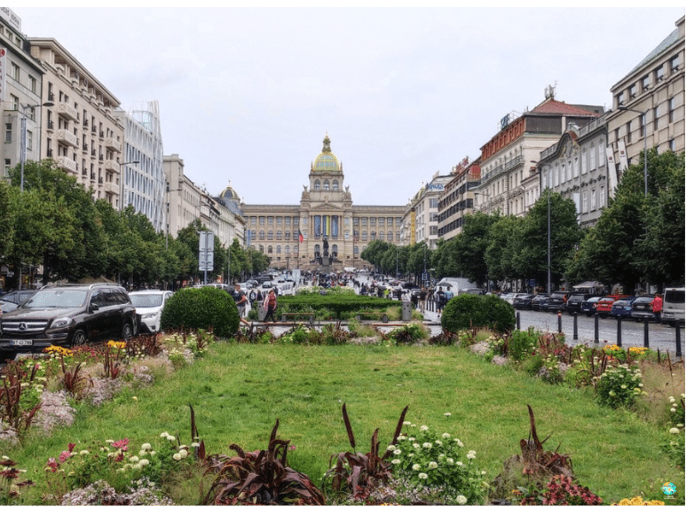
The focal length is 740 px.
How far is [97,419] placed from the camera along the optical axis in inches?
352

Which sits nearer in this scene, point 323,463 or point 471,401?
point 323,463

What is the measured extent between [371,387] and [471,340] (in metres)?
7.70

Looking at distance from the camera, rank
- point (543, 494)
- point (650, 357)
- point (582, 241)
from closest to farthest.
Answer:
point (543, 494) < point (650, 357) < point (582, 241)

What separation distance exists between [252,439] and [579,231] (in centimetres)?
5445

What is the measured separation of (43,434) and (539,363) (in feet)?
28.1

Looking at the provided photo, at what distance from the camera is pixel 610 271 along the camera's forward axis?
44744mm

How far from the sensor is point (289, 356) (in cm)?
1685

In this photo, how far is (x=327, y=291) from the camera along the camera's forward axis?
59.4 meters

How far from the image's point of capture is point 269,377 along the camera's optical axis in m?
13.0

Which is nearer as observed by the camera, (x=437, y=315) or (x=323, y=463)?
(x=323, y=463)

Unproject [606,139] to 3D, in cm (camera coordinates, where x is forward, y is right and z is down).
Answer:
(5874, 2092, -933)

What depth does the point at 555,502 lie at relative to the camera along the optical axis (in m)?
5.05

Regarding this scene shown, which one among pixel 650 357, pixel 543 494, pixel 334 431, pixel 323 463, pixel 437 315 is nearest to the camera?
pixel 543 494

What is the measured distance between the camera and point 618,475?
6576 millimetres

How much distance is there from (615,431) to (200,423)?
483cm

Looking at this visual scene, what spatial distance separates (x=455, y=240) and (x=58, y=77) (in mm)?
42412

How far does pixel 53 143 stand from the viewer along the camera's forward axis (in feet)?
201

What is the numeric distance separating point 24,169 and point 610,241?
35366 millimetres

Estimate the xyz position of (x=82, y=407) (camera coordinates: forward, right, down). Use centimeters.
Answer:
(925, -327, 189)

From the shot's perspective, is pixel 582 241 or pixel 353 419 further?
pixel 582 241

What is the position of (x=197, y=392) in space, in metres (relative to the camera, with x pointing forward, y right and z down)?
(11.12, -2.19, 2.04)

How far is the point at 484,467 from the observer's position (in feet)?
22.2
